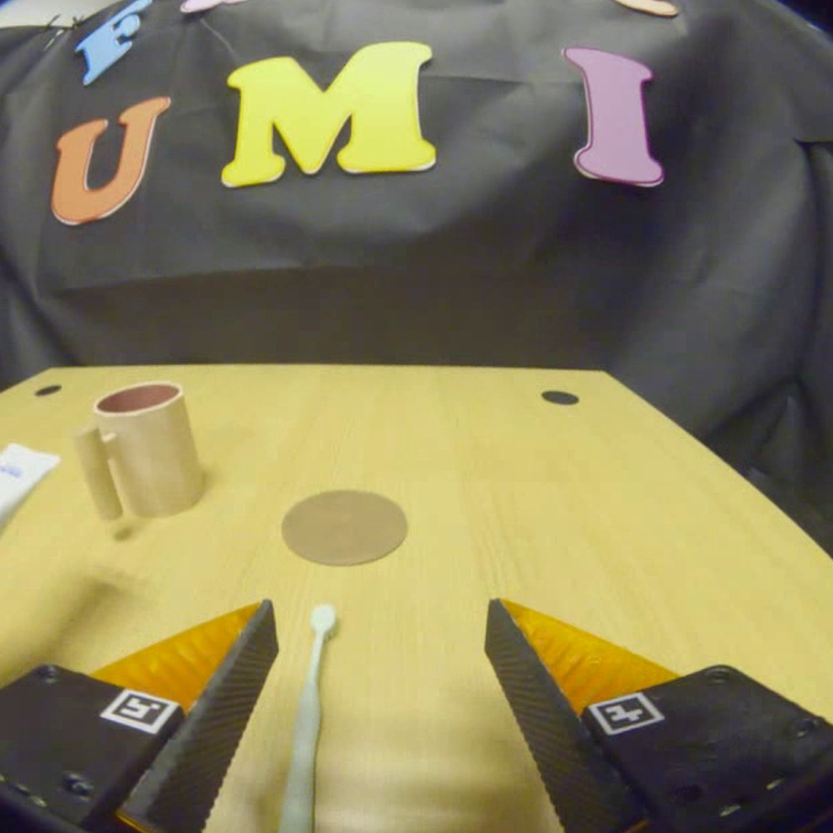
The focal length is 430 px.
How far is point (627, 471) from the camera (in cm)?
36.0
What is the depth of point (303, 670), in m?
0.179
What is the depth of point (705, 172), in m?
0.431
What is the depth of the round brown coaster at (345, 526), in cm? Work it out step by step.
Actual span ≈ 8.9 cm
Opposite edges: (281, 528), (407, 528)
Span in the image = 407 - 281 = 126 px
Distance = focal length * actual span / span in the image = 430 * 8.9 / 126 = 30.4 cm
